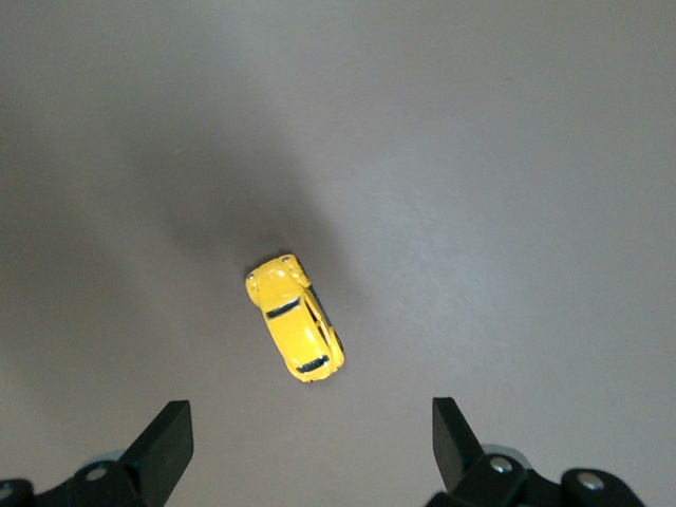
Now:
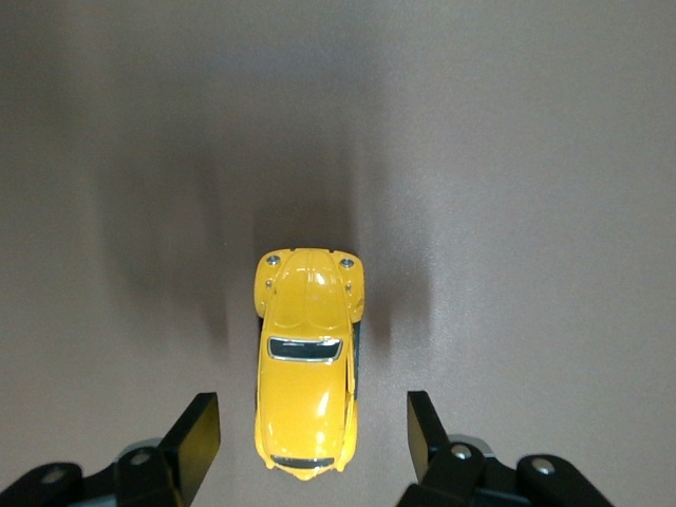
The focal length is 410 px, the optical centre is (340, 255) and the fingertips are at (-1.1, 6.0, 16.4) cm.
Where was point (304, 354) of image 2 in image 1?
[284, 310]
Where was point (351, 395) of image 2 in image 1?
[320, 320]
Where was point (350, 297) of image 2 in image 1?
[293, 273]
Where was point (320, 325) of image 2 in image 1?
[286, 294]
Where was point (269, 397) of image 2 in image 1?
[280, 339]
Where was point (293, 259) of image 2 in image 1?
[259, 271]
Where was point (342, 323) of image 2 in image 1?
[296, 288]
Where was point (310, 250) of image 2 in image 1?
[267, 263]
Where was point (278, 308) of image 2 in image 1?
[263, 297]
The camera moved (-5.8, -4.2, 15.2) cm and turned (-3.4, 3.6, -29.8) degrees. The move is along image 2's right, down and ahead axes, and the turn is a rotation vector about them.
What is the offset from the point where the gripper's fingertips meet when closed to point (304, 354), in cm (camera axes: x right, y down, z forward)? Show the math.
Same point in image 1: (284, 310)
Lens distortion: small
With the camera's turn undone = (284, 310) rotated by (3.4, -3.6, 29.8) degrees = (245, 245)
Disparity in y = 245 − 354 = -109 px
Pixels from centre = 245 − 255 = -10 px
Depth = (focal length × move down − pixels from centre × move ahead) / disparity = (410 × (-4.2) − (-10) × 15.2) / (-109) = (-1722 − (-152)) / (-109) = -1570 / (-109) = 14.4 cm
Right of the camera = (x − centre x) × depth / focal length = (304 − 340) × 14.4 / 410 = -1.3 cm
Down from the camera = (y − centre y) × depth / focal length = (354 − 255) × 14.4 / 410 = 3.5 cm
From the fingertips = (right, down, depth) − fingertips = (-1.3, 3.5, 14.4) − (-1.1, 6.0, 16.4) = (-0.2, -2.5, -2.0) cm
Between the fingers? no
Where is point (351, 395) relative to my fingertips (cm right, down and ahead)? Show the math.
Same point in image 1: (320, 320)
Lens distortion: small
With the camera's turn undone = (320, 320) rotated by (3.4, -3.6, 29.8) degrees = (272, 272)
Disparity in y = 272 − 395 = -123 px
Pixels from centre = 272 − 255 = 17 px
Depth = (focal length × move down − pixels from centre × move ahead) / disparity = (410 × (-4.2) − 17 × 15.2) / (-123) = (-1722 − 258.4) / (-123) = -1980.4 / (-123) = 16.1 cm
Right of the camera = (x − centre x) × depth / focal length = (351 − 340) × 16.1 / 410 = 0.4 cm
Down from the camera = (y − centre y) × depth / focal length = (395 − 255) × 16.1 / 410 = 5.5 cm
From the fingertips = (right, down, depth) − fingertips = (0.4, 5.5, 16.1) − (-1.1, 6.0, 16.4) = (1.5, -0.5, -0.3) cm
Between the fingers? yes
